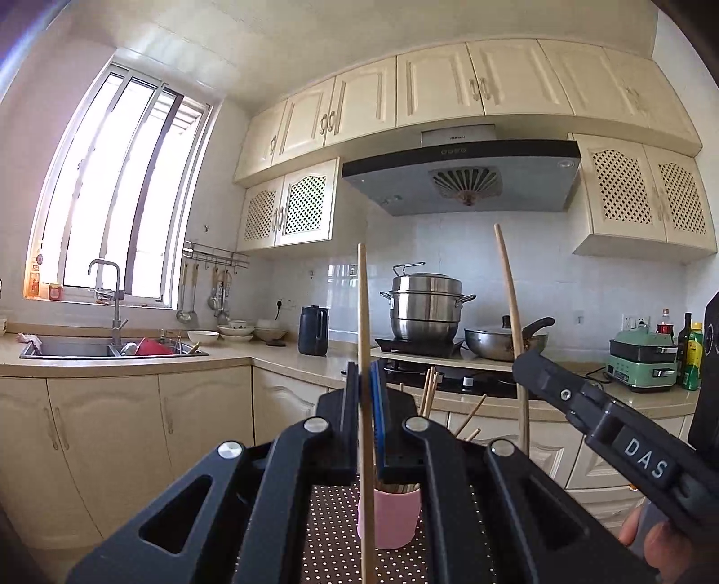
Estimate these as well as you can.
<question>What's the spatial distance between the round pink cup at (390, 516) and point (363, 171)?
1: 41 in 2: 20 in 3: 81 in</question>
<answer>1</answer>
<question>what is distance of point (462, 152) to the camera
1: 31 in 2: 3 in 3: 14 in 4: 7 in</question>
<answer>1</answer>
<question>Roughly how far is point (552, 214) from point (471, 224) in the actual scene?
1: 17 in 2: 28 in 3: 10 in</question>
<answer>1</answer>
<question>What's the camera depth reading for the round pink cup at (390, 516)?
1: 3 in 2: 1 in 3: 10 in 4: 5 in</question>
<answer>3</answer>
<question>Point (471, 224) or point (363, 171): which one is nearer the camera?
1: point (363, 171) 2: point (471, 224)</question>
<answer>1</answer>
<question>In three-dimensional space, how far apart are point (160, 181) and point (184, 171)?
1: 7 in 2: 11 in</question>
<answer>1</answer>
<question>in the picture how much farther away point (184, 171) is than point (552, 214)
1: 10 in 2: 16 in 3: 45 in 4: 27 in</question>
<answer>1</answer>
